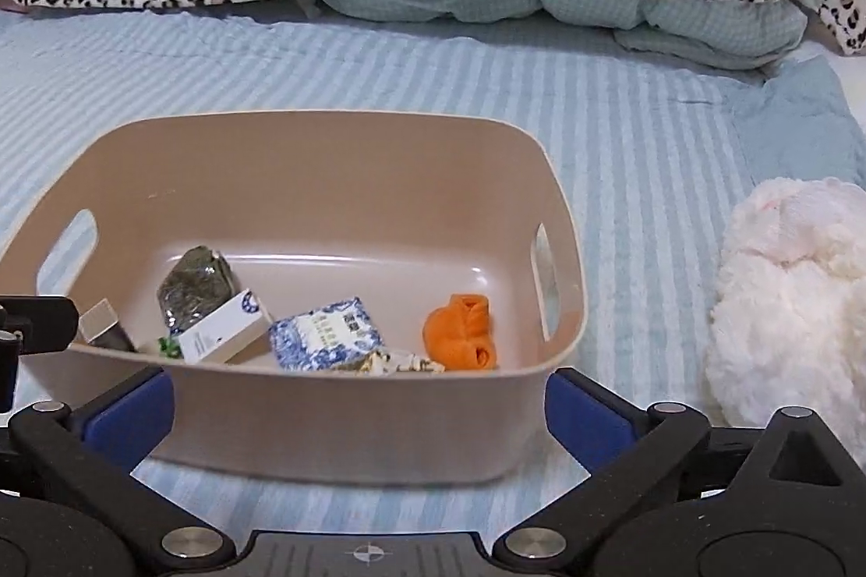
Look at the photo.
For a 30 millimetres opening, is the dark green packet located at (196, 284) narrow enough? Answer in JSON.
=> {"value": false}
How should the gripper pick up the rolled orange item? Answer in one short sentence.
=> Close the jaws gently around its sides and lift it straight up, clear of the walls around it.
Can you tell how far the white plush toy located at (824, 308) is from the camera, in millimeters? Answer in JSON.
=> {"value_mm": 255}
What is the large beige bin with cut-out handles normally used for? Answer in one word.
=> Storage
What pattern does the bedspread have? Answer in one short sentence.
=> It has light blue and whitish stripes.
